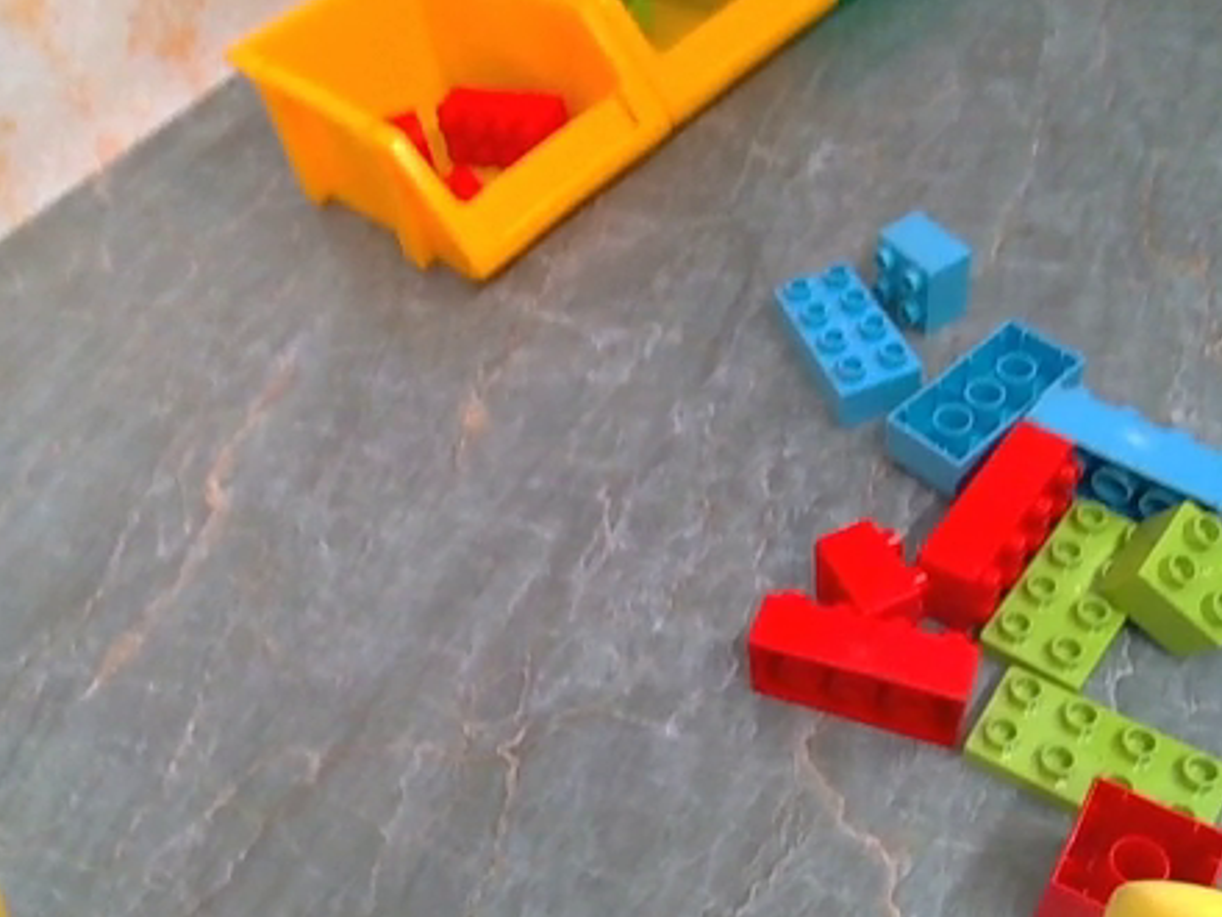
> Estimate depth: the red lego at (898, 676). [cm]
Close to 31.0 centimeters.
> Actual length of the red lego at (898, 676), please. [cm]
Looks like 6.4 centimeters.
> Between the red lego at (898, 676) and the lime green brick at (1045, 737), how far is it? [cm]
Straight line: 4.7 centimeters.
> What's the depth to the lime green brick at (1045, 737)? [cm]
That's 31.2 centimeters.
